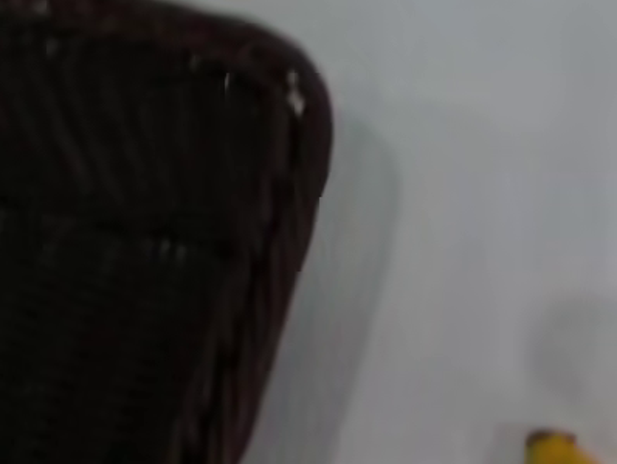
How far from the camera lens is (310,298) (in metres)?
0.33

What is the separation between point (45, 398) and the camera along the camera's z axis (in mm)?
328

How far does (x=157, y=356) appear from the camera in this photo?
32.8 cm

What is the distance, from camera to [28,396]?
329mm

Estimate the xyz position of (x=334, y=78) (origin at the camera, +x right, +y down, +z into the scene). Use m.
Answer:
(0.010, -0.060, 0.365)

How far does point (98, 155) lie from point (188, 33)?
0.07 metres

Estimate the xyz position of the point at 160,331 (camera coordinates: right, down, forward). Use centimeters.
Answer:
(-5.2, 3.5, 33.2)

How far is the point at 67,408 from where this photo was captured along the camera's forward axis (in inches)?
12.79

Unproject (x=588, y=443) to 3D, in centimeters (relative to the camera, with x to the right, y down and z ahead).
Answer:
(9.1, 6.8, 30.0)

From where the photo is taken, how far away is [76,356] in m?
0.33

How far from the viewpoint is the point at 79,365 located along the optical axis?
33.1cm

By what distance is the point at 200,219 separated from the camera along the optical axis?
336mm

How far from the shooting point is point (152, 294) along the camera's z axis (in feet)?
1.11
